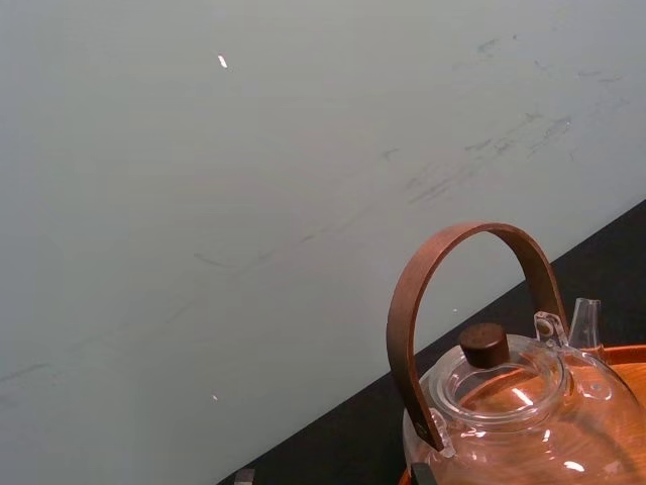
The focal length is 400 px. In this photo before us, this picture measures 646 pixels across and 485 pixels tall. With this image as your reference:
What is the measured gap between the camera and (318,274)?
0.405 m

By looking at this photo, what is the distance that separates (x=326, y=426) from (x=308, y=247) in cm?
18.4

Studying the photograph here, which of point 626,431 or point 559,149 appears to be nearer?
point 626,431

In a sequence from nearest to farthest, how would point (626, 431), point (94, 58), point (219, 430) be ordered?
point (626, 431) → point (94, 58) → point (219, 430)

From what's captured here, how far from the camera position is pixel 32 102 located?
0.326m

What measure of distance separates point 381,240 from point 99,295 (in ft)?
0.896

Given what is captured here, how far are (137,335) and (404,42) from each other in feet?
1.247

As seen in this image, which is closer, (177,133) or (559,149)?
(177,133)

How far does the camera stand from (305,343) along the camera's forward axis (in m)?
0.417

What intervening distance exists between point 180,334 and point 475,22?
0.428 metres

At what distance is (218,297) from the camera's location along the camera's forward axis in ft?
1.272

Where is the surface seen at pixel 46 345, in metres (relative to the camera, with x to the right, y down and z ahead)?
(-0.253, 0.093, 0.359)

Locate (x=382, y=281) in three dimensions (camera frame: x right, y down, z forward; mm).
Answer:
(59, 41, 424)

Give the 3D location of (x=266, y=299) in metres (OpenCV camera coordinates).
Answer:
(-0.059, 0.056, 0.399)

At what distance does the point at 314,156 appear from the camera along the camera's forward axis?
38.6 centimetres

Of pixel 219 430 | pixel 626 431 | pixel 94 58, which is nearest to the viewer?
pixel 626 431

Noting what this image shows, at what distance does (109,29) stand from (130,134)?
0.085 meters

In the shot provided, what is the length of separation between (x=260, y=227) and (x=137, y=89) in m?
0.160

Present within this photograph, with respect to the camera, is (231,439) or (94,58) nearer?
(94,58)

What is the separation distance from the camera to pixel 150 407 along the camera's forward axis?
39.1 cm

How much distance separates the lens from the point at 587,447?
18.0 cm

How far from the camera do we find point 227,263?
15.11 inches

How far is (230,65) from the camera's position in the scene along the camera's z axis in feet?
1.162
